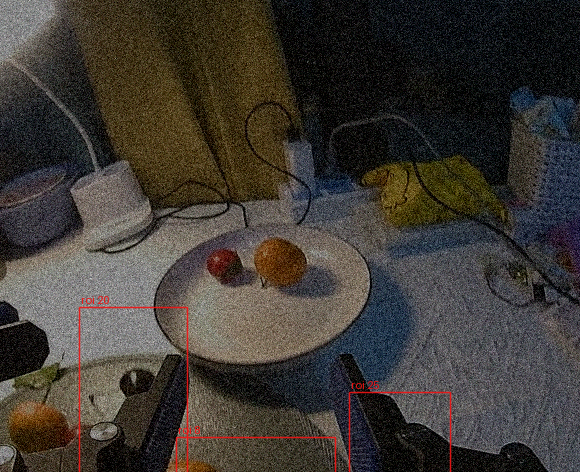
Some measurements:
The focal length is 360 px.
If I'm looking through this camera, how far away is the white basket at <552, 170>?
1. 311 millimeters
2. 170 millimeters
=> 1
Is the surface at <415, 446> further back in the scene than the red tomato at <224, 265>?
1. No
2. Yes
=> 1
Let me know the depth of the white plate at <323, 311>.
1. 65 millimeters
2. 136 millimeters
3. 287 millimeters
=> 3
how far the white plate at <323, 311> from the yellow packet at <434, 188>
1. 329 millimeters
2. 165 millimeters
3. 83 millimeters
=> 2
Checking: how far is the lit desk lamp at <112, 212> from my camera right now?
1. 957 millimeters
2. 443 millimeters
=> 2
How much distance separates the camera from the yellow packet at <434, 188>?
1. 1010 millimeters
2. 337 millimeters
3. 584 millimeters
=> 2
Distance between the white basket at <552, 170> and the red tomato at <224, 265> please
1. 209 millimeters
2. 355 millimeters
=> 2
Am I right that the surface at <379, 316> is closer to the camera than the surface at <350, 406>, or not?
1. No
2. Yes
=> 1
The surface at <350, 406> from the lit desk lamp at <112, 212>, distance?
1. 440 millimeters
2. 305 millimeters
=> 1
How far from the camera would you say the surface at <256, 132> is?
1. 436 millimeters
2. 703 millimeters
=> 1
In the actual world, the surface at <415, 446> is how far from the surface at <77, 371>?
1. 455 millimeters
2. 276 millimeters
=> 2
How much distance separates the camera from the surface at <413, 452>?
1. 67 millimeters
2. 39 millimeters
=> 1
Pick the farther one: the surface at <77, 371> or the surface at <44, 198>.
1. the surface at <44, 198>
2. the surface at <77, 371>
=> 1
